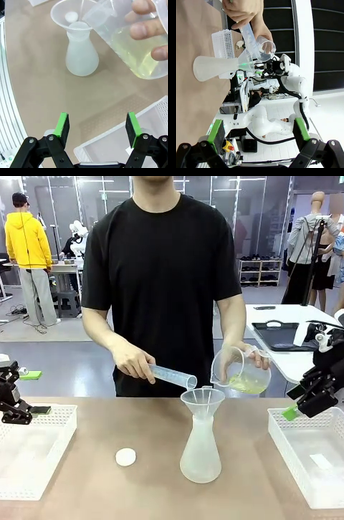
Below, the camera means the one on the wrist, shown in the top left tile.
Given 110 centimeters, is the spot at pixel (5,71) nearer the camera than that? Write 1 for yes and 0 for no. 1
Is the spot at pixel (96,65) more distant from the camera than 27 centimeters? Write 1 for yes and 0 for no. 1
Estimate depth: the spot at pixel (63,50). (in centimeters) Depth: 41.9 centimeters.
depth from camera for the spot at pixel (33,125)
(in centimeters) Roughly 36.1 centimeters from the viewpoint.
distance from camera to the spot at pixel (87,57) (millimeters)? Somewhere near 319 millimeters.
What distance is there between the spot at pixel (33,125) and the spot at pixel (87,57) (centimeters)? I get 26.3 centimeters.
